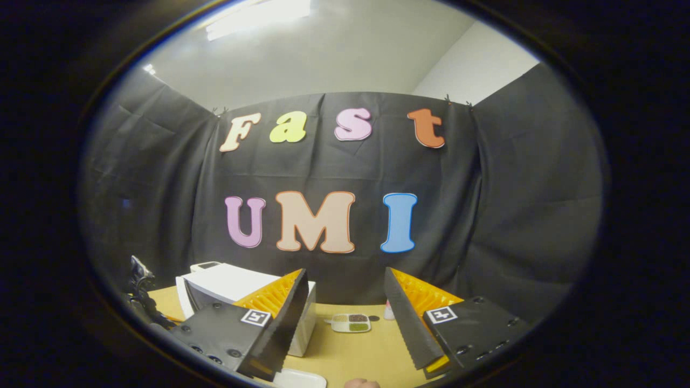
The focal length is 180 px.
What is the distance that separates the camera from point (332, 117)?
86.6cm

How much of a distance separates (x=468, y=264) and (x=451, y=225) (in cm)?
27.1

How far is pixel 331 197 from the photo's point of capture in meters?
0.80

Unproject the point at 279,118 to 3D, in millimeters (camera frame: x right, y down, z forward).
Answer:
(-399, -536, 884)

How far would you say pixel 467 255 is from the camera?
2.282ft

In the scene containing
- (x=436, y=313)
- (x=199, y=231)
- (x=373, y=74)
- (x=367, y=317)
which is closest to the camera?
(x=436, y=313)

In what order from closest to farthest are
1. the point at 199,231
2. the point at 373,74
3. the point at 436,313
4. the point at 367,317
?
the point at 436,313, the point at 367,317, the point at 199,231, the point at 373,74

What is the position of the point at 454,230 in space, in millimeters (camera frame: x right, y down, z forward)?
(542, 186, 737)

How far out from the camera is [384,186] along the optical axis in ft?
2.58

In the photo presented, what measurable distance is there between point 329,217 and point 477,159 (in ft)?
2.83

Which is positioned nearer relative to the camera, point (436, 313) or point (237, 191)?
point (436, 313)

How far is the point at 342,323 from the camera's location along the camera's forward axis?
530 millimetres

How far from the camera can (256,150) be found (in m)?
0.86

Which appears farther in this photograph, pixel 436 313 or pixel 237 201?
pixel 237 201

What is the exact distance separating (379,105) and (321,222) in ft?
2.61

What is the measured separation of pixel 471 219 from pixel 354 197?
611 mm

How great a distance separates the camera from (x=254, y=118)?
34.95 inches

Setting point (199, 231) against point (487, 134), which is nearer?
point (487, 134)

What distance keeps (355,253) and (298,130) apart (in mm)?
783

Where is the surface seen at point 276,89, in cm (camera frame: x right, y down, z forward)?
(-88.8, -156.9, 168.1)

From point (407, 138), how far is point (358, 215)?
1.686ft

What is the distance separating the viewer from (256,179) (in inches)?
32.62

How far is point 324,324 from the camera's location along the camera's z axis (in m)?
0.52
